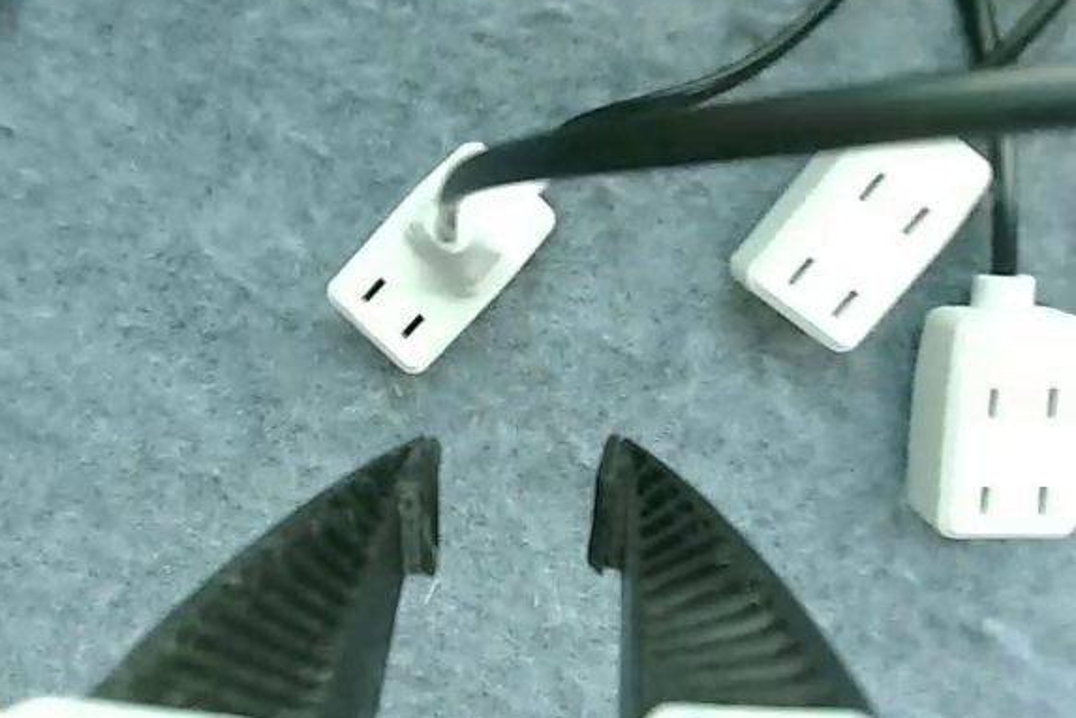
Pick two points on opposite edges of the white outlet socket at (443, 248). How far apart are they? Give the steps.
Real span ≈ 2.9 cm
Opposite edges: (399, 207), (495, 297)
Span in pixels = √((495 − 399)² + (297 − 207)²) = 132 px
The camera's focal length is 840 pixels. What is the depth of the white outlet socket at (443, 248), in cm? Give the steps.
Distance from the camera = focal length × real span ÷ span in pixels = 840 × 2.9 ÷ 132 = 18.5 cm
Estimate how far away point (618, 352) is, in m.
0.204
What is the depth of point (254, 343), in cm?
21.4
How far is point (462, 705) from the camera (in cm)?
22.0
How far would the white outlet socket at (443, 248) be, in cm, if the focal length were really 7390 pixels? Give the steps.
Distance from the camera = focal length × real span ÷ span in pixels = 7390 × 2.9 ÷ 132 = 162.4 cm
